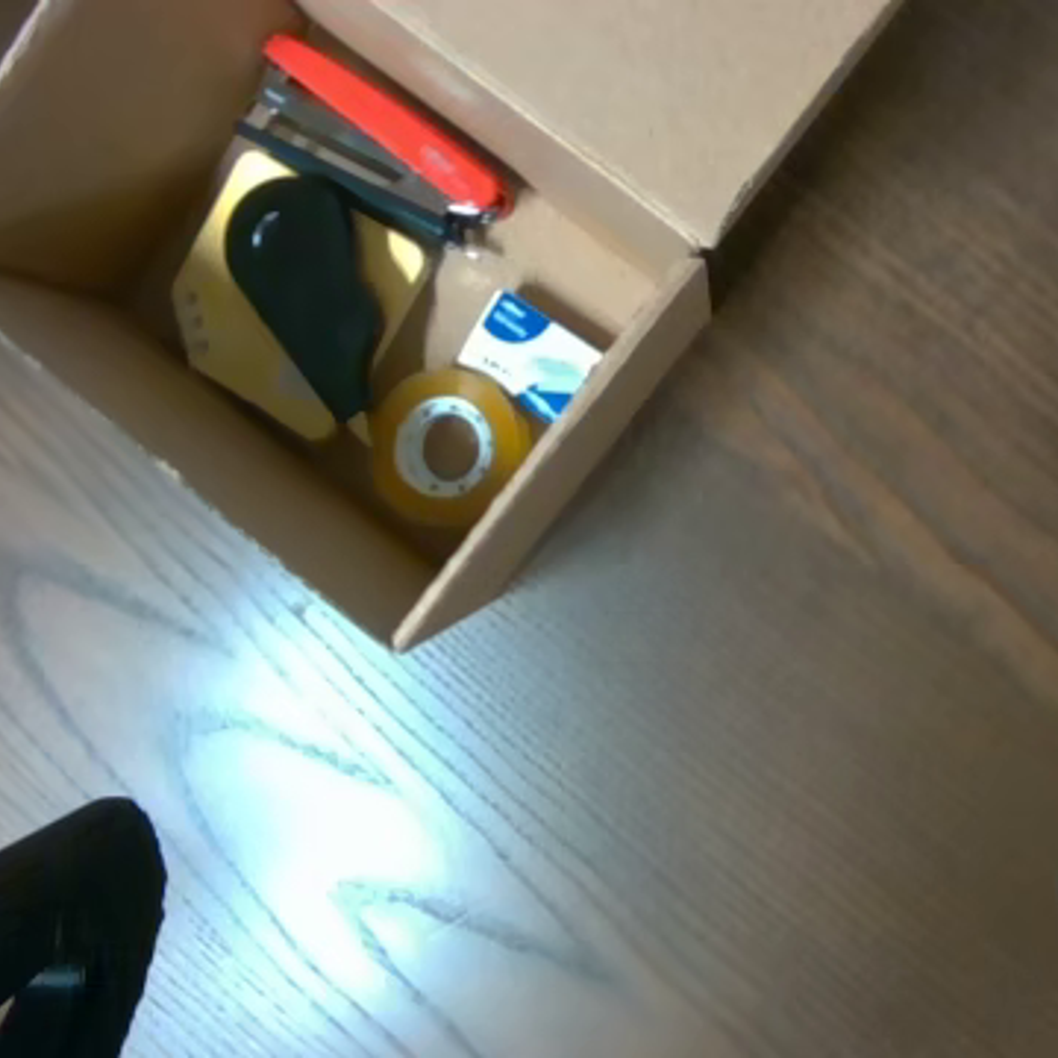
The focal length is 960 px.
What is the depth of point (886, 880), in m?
0.342
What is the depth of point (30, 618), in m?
0.384
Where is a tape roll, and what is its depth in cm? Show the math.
Pixel: (448, 401)
Endpoints: (393, 508), (491, 383)
Size in the image = √((491 - 393)² + (508 - 383)²) = 159 px
Physical size ≈ 5.7 cm
Depth = focal length × physical size / size in the image = 960 × 5.7 / 159 = 34.4 cm
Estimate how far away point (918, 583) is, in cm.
33.4
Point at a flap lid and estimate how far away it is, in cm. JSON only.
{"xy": [677, 86], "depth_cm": 23.5}
